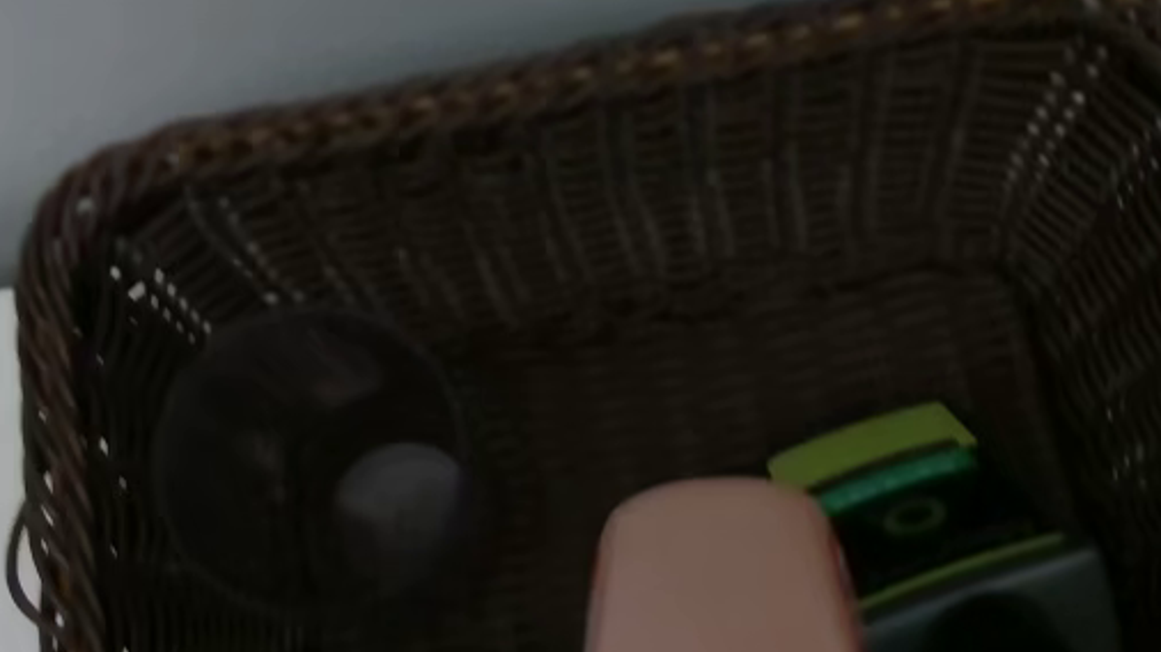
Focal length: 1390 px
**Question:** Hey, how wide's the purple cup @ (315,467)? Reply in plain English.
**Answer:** To grasp the purple cup @ (315,467), the gripper must open about 0.092 metres.

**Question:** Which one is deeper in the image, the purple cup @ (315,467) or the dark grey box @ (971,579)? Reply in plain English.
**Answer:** In this photo, of the dark grey box @ (971,579) and the purple cup @ (315,467), the more distant one is the purple cup.

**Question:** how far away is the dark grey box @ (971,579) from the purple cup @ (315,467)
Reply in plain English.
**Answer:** distance from the purple cup @ (315,467) to the dark grey box @ (971,579) is roughly 0.212 metres

